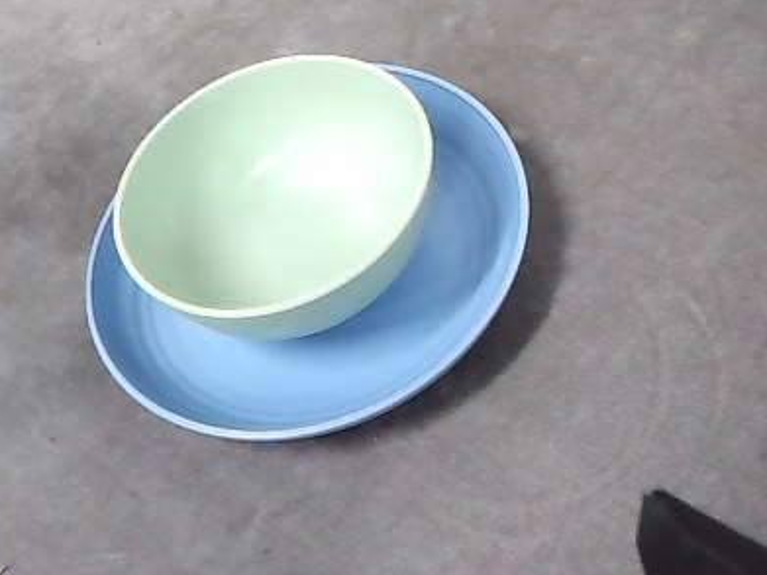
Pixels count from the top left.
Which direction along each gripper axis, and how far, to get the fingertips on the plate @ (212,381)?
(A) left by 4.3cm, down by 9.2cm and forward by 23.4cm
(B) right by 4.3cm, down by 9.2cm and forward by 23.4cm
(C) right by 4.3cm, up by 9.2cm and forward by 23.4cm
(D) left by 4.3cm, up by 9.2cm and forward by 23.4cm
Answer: (A)
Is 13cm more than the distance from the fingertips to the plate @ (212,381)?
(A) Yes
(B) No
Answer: (B)
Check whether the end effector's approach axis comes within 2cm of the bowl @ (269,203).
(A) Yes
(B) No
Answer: (B)
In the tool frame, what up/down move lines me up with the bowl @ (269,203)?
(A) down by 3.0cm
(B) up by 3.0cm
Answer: (A)
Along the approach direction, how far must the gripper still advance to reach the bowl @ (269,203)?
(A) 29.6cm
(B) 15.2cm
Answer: (A)
